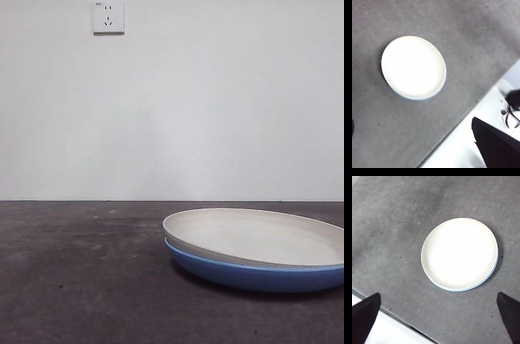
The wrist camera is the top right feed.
The true width of the white plate at <413, 67> is 20.8 cm.
